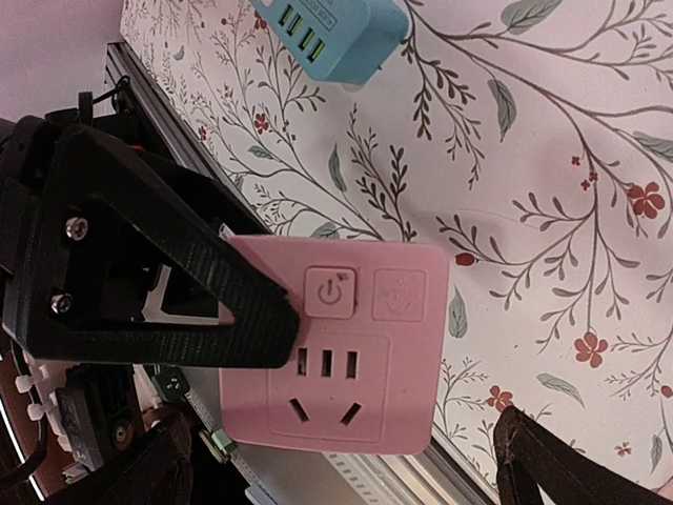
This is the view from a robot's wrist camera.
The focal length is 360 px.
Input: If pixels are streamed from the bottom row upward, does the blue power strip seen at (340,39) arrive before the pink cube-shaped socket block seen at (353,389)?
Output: no
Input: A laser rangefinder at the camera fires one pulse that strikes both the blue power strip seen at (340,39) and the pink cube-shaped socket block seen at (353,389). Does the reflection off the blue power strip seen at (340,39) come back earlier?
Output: no
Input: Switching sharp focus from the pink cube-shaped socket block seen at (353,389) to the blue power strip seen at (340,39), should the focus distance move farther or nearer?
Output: farther
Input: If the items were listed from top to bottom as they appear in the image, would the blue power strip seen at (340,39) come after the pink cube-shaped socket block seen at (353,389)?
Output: no
